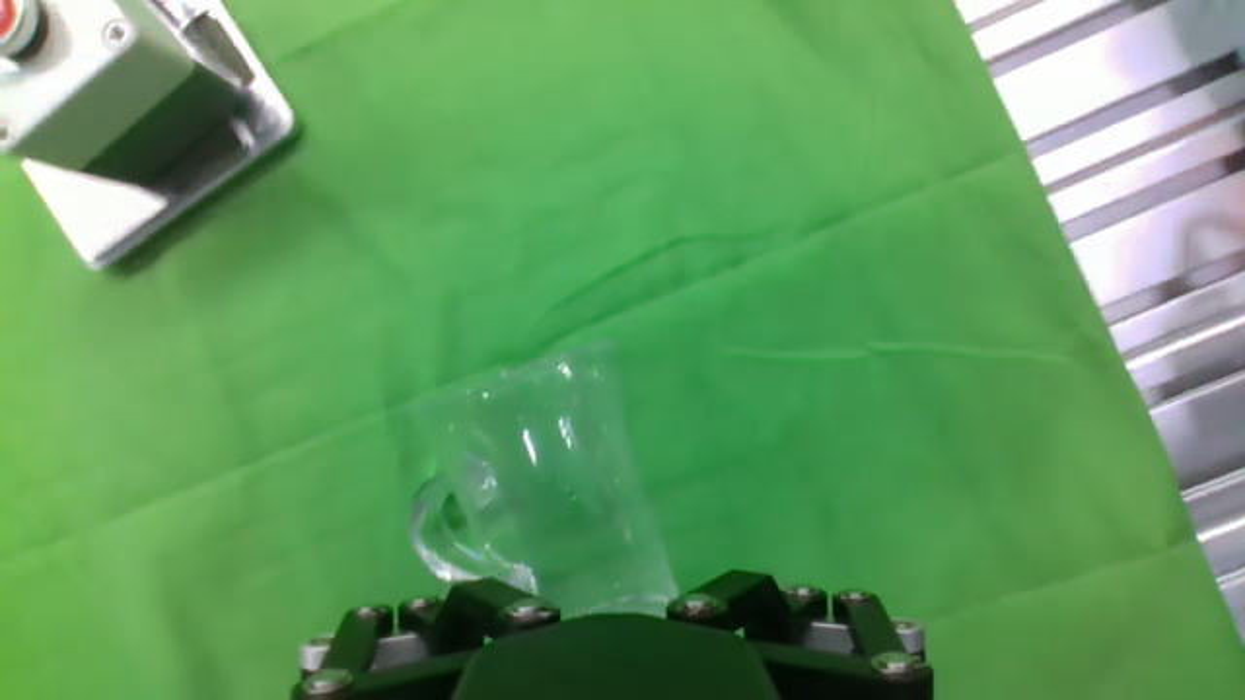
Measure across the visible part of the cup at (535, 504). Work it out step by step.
Physical size ≈ 11.1 cm
Edges: (413, 538), (636, 476)
Size in the image = √((636 - 413)² + (538 - 476)²) = 231 px
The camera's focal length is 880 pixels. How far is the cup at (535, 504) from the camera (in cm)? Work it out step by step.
Distance = focal length · physical size / size in the image = 880 · 11.1 / 231 = 42.3 cm
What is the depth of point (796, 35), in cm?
39.3
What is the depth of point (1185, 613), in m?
0.371
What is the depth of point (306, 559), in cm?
42.5
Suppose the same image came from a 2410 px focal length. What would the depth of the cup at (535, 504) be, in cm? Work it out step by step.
Distance = focal length · physical size / size in the image = 2410 · 11.1 / 231 = 115.8 cm
